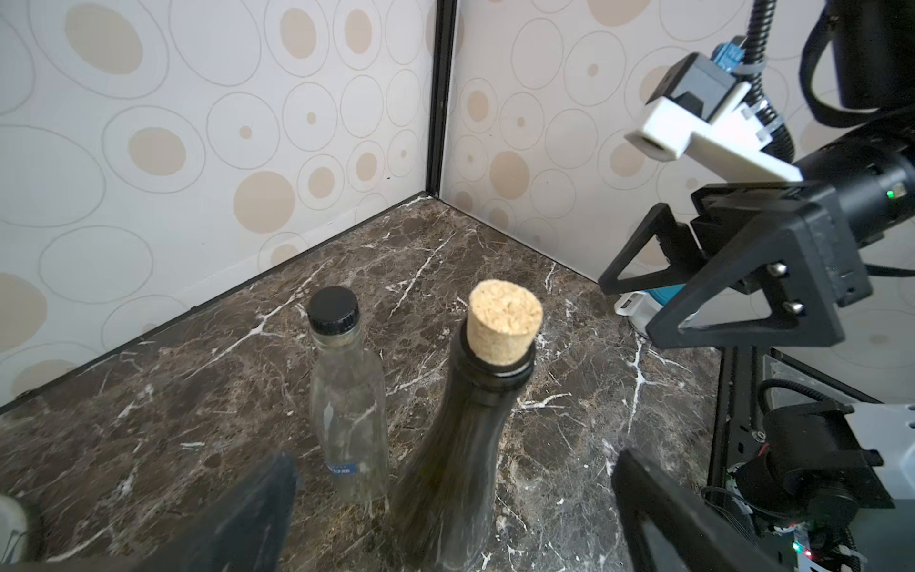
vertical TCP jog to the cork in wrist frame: 3.8 centimeters up
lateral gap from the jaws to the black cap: 6.9 centimeters to the left
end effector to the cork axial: 1.4 centimeters
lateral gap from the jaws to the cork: 1.5 centimeters to the right
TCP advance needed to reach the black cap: 9.7 centimeters
